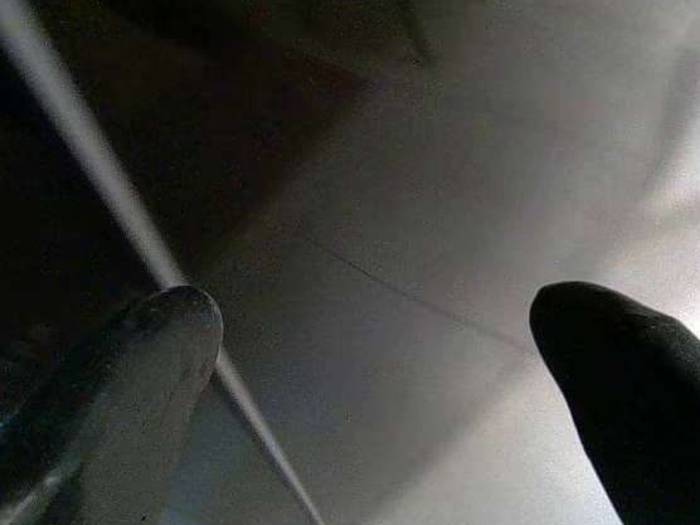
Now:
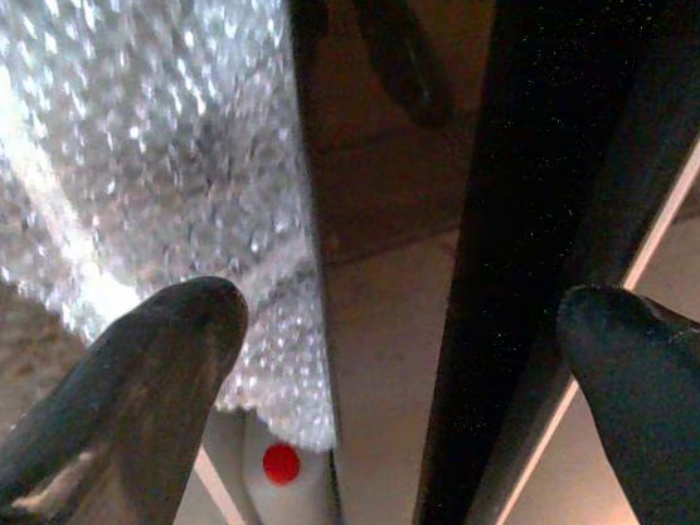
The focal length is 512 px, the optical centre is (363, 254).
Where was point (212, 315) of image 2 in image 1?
on the gripper
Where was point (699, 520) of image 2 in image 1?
on the gripper
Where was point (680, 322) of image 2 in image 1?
on the gripper
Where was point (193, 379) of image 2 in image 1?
on the gripper
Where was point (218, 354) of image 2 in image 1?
on the gripper
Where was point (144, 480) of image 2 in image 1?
on the gripper
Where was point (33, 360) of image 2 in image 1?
out of view
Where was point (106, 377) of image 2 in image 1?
on the gripper
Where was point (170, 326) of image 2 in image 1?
on the gripper
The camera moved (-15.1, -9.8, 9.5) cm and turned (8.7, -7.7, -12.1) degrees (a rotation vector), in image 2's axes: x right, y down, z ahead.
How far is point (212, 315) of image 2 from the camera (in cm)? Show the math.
Match in image 1: it moves with the camera, so can't triangulate
Estimated depth ≈ 8.4 cm
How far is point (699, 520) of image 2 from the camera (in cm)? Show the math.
Match in image 1: it moves with the camera, so can't triangulate
Estimated depth ≈ 6.5 cm
